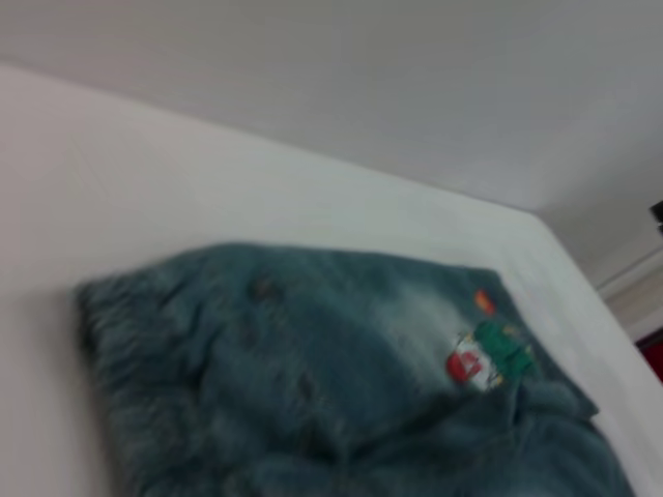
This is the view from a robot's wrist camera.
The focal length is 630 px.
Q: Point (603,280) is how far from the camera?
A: about 1.347 metres
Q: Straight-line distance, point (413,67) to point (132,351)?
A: about 0.354 metres
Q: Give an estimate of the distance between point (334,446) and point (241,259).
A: about 0.134 metres
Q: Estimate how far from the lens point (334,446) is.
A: about 0.355 metres
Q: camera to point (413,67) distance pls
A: about 0.543 metres
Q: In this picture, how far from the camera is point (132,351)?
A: about 0.313 metres
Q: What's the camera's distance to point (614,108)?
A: about 0.767 metres
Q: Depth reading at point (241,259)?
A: about 0.414 metres
